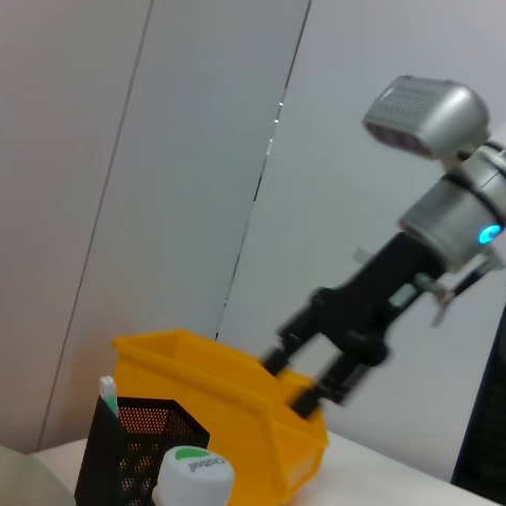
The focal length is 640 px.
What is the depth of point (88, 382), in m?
0.739
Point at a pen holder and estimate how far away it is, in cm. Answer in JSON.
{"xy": [128, 445], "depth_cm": 46.5}
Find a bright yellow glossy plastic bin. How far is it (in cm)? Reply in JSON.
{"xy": [275, 448], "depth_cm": 58.8}
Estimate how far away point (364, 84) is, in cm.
96.5
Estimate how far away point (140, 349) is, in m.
0.652
